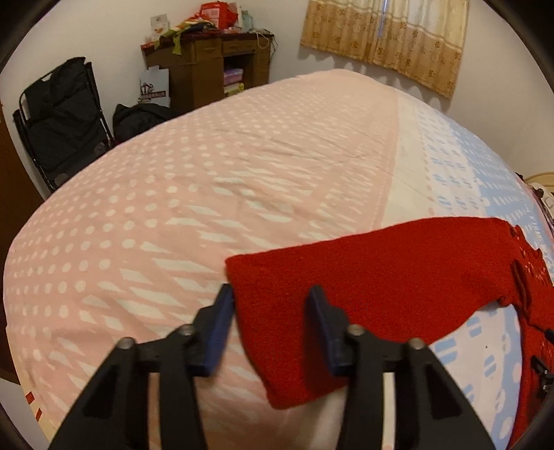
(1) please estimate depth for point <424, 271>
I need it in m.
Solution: 0.141 m.
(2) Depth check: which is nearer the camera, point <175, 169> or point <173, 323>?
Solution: Point <173, 323>.
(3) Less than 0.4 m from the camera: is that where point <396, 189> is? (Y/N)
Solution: Y.
